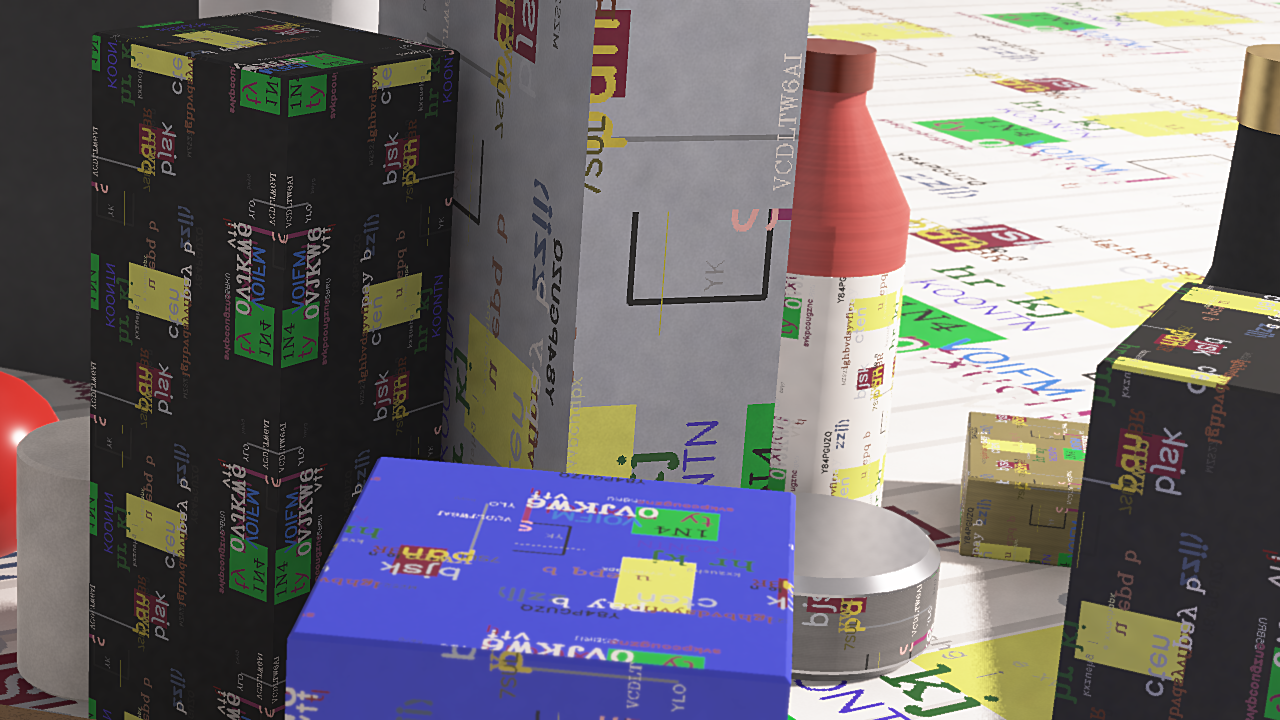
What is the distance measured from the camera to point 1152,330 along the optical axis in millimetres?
479

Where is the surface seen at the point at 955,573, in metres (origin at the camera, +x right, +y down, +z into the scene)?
(0.111, 0.075, 0.905)

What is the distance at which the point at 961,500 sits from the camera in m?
0.964

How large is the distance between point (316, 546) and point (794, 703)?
0.185 meters

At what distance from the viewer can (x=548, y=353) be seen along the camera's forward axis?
24.98 inches

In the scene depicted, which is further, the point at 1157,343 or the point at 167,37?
the point at 167,37

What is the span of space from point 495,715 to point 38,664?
1.433 feet

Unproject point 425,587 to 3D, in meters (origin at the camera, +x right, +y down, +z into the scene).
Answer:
(-0.031, 0.033, 0.372)

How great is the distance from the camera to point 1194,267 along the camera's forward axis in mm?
1350

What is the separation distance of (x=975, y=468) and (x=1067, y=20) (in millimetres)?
1255

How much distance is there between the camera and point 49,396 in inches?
40.24

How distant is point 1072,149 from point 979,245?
11.05 inches

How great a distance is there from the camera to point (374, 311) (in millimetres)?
673

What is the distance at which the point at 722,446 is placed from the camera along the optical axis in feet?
2.099

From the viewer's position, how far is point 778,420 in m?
0.880

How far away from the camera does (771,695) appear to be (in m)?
0.350

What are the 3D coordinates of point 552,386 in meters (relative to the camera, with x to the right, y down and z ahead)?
(-0.022, 0.007, 0.633)

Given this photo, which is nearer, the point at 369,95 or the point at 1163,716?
the point at 1163,716

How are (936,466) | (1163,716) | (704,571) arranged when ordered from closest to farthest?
(704,571) → (1163,716) → (936,466)

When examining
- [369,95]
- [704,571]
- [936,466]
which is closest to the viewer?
[704,571]

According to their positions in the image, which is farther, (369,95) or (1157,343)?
(369,95)

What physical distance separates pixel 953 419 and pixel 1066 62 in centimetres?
90.4
